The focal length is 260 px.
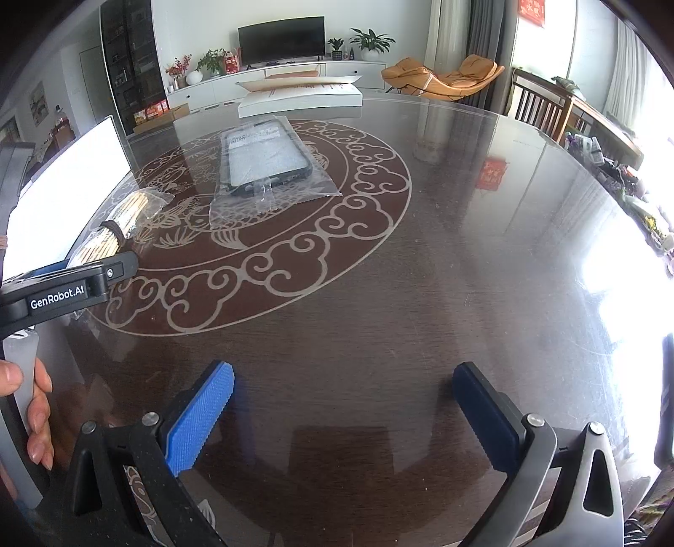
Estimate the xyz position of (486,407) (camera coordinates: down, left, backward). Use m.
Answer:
(0.043, -0.054, -0.077)

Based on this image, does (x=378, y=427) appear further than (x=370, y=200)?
No

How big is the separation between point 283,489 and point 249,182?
23.7 centimetres

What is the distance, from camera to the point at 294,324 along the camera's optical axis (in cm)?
13.6

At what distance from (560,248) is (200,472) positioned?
1.020ft

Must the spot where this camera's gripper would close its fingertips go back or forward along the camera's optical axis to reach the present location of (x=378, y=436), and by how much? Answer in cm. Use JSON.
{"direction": "back", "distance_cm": 2.7}

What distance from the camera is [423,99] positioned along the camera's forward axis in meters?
0.44

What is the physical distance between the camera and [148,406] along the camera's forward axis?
0.341ft

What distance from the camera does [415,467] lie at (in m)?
0.09

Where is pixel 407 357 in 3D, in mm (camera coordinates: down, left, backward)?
(34, -34, -124)

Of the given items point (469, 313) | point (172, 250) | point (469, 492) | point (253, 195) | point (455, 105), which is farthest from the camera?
point (455, 105)

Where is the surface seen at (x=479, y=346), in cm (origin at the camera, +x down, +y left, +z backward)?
(3.2, -7.6, -12.6)

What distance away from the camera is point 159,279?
154 millimetres

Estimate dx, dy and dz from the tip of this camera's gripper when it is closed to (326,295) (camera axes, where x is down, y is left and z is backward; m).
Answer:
(-0.033, 0.009, -0.017)

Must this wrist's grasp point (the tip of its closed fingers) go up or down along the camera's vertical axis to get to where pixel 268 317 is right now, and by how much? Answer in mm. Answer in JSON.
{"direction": "up", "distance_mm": 21}

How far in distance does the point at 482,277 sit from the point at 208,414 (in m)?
0.17

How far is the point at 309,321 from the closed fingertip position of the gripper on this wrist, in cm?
2.7

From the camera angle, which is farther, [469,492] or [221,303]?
[221,303]

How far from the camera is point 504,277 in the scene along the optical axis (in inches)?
6.04

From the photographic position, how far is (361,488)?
8.8 centimetres

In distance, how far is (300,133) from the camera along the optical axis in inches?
11.26

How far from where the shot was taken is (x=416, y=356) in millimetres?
125

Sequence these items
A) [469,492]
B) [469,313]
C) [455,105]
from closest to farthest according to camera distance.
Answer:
[469,492]
[469,313]
[455,105]

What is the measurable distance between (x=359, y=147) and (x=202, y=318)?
0.777ft

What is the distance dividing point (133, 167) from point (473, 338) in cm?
49.8

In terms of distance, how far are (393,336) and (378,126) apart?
29.9cm
